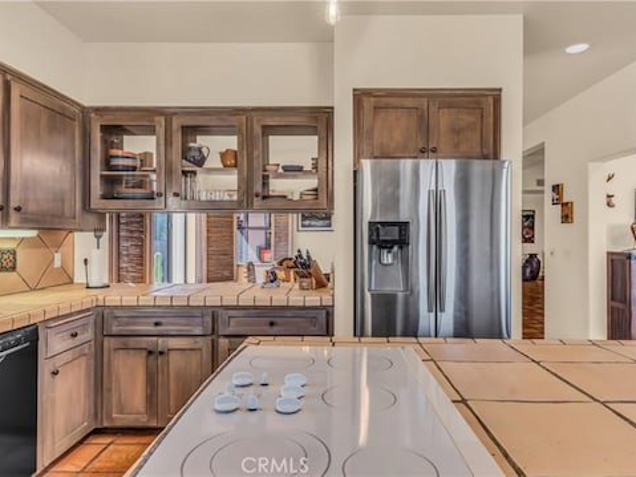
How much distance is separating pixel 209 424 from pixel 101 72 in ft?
9.82

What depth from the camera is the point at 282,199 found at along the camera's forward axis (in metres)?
2.82

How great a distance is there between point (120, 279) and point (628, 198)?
185 inches

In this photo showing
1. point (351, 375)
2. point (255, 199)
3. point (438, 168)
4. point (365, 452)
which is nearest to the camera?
point (365, 452)

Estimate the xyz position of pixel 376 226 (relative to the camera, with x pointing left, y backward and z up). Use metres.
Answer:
(-0.33, -2.30, 0.07)

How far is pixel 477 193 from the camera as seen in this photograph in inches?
89.1

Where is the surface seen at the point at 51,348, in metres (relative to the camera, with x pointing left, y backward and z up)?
(1.34, -2.16, -0.56)

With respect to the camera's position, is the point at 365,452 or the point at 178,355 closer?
the point at 365,452

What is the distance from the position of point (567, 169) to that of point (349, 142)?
10.0ft

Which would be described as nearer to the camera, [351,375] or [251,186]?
[351,375]

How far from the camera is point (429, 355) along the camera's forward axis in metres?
1.22

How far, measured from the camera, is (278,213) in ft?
9.51

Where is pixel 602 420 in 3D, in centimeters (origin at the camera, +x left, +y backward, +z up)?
(-53, -74, -34)

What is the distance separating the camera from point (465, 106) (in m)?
2.49

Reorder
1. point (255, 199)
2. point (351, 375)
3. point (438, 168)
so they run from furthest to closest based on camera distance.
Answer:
point (255, 199), point (438, 168), point (351, 375)

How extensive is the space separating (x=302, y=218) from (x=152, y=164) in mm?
1151

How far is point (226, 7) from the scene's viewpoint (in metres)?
2.47

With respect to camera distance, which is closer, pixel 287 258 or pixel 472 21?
pixel 472 21

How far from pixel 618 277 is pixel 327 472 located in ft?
14.1

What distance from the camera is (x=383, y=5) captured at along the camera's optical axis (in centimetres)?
243

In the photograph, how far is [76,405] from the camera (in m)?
2.38

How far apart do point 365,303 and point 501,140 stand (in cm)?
130

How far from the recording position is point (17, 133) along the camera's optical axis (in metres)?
2.25
